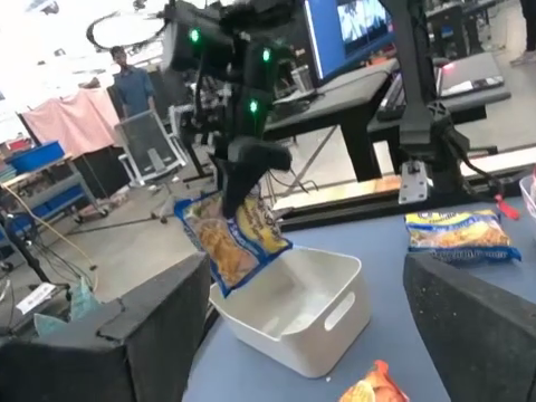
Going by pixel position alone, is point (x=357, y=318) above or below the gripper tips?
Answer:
below
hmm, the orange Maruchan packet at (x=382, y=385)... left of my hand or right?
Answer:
right
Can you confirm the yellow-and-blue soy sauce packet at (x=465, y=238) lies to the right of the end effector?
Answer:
yes
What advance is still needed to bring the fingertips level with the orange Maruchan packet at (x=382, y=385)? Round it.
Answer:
16 centimeters
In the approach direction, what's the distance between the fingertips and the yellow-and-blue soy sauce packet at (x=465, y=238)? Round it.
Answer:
33 centimeters
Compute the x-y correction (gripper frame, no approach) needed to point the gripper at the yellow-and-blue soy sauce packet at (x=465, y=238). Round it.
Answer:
right by 24 centimeters, down by 15 centimeters
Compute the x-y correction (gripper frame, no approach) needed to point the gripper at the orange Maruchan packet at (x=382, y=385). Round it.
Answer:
right by 9 centimeters, down by 22 centimeters
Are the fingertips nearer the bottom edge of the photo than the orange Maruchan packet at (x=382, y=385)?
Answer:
no
